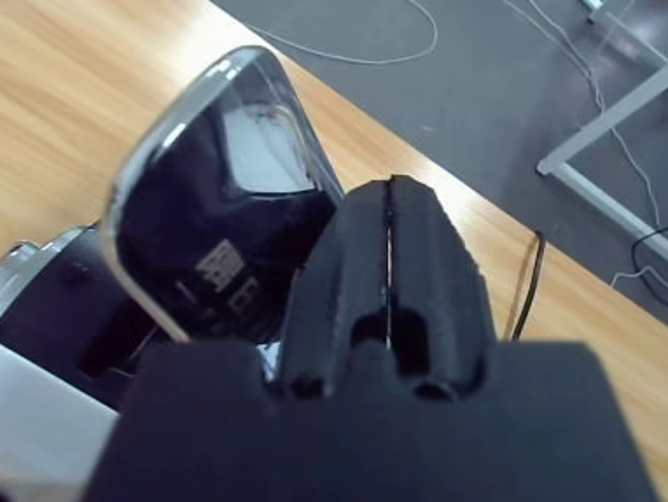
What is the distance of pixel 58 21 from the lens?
44.3 centimetres

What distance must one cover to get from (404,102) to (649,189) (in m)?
1.117

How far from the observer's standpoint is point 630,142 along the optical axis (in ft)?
6.868

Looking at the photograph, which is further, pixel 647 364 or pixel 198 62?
pixel 647 364

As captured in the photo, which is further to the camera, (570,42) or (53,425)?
(570,42)

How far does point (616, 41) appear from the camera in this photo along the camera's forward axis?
2.433 m

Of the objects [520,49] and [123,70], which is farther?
[520,49]

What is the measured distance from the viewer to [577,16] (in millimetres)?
2377

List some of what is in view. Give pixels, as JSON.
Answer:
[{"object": "raised lever", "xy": [214, 207]}]

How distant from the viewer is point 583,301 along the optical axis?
53.9cm

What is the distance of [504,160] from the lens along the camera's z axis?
5.622 feet

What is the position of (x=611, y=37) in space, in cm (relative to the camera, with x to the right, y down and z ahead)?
(137.3, -105.7, 243.5)

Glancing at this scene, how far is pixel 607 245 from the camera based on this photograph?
1.729 metres

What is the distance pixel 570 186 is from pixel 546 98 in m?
0.435

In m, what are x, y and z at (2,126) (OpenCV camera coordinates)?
(-0.242, -0.091, 0.390)

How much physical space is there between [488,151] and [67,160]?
4.953 ft

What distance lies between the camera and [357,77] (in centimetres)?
161.4

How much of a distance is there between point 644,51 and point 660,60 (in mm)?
91
